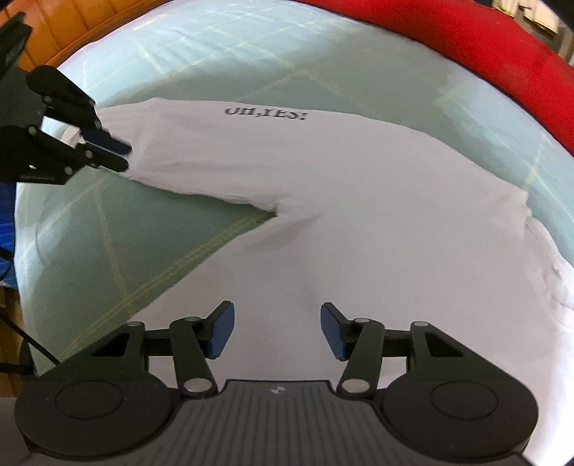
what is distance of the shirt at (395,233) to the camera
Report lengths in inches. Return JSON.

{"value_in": 7.5}

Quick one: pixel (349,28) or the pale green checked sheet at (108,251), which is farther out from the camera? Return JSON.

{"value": "pixel (349,28)"}

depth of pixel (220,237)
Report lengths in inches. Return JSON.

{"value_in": 8.1}

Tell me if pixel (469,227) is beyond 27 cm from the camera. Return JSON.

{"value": false}

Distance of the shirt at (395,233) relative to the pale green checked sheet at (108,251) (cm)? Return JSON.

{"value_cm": 24.9}

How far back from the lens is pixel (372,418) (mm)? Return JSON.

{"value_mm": 45}

